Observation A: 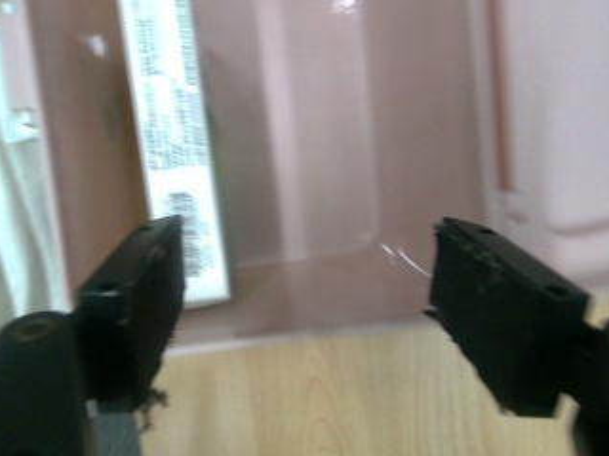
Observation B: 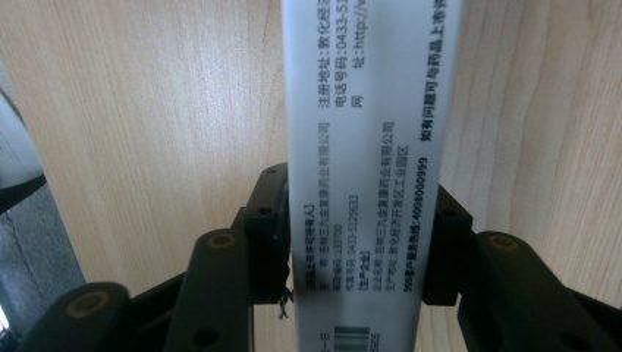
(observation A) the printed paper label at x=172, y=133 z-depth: 17.0 centimeters
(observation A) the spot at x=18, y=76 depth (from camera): 13.2 centimeters
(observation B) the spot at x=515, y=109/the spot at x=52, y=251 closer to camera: The spot at x=515, y=109
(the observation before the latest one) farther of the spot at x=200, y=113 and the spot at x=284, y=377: The spot at x=284, y=377
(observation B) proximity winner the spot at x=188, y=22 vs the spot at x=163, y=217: The spot at x=188, y=22
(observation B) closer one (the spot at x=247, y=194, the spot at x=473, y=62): The spot at x=473, y=62
